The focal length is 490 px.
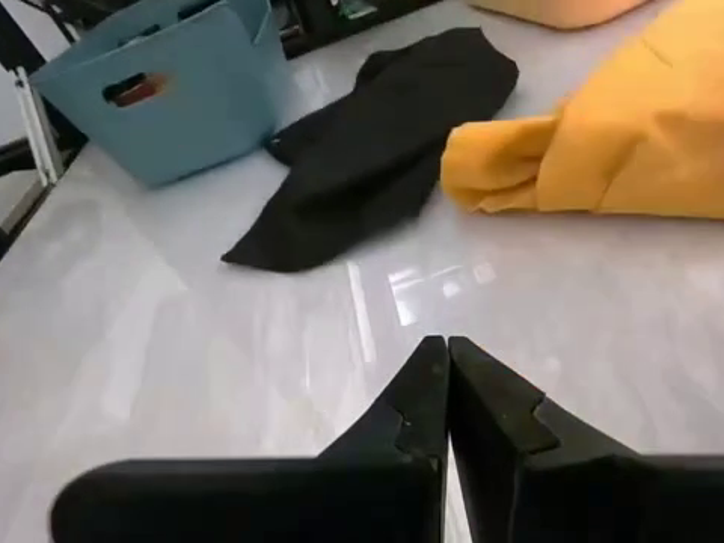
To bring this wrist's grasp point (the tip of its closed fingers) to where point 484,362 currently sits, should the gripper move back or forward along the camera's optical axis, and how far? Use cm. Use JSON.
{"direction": "back", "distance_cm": 1.9}

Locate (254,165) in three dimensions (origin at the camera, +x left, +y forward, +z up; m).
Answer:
(0.096, 0.450, 0.096)

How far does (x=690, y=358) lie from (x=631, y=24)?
1.134ft

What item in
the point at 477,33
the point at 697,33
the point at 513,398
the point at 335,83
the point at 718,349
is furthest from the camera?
the point at 335,83

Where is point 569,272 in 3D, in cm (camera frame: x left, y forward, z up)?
(-10.2, 23.1, 0.0)

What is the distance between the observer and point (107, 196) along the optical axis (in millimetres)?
518

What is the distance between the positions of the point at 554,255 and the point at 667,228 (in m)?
0.056

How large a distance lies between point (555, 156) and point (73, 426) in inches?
11.66

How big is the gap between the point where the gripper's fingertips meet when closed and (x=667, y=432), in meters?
0.111

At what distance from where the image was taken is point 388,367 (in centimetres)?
23.0

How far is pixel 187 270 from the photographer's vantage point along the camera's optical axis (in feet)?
1.172

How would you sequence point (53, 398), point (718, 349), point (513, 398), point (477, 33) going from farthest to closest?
point (477, 33), point (53, 398), point (718, 349), point (513, 398)

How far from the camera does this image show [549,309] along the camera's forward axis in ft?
0.722

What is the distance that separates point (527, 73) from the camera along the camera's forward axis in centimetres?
39.8

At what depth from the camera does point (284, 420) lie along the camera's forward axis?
230mm

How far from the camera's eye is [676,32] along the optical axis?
0.273m

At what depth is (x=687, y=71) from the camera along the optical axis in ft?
0.786

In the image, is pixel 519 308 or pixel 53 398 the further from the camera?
pixel 53 398

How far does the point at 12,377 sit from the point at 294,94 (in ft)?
1.232

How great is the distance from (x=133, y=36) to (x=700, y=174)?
2.017 feet

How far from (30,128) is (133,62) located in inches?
12.71

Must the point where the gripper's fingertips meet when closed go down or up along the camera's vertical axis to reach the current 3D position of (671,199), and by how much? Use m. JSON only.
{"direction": "up", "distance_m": 0.053}

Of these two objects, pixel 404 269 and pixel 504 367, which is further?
pixel 404 269

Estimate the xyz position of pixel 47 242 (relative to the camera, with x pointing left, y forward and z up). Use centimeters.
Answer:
(29.5, 48.7, 2.8)

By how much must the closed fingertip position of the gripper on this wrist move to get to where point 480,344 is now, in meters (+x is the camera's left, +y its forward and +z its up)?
(-0.034, 0.112, -0.015)

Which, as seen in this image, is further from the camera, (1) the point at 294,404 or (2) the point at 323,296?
(2) the point at 323,296

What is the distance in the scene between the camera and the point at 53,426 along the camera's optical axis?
287mm
